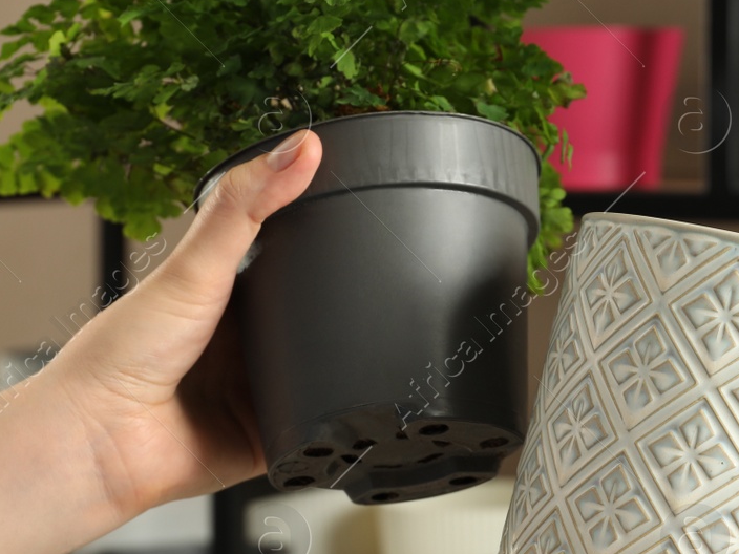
nearest pick (the black plastic plant pot at [393, 306], the pink plant pot at [614, 100])	black plastic plant pot
distance from the pink plant pot at [614, 100] to the black plastic plant pot at [393, 306] (cm)	48
range to pixel [599, 520] (cm)	86
direct distance pixel [87, 164]–pixel [599, 520] (cm)	27
depth at pixel [678, 371] (cm)	85
pixel [362, 37] distance from pixel [678, 371] (cm)	18
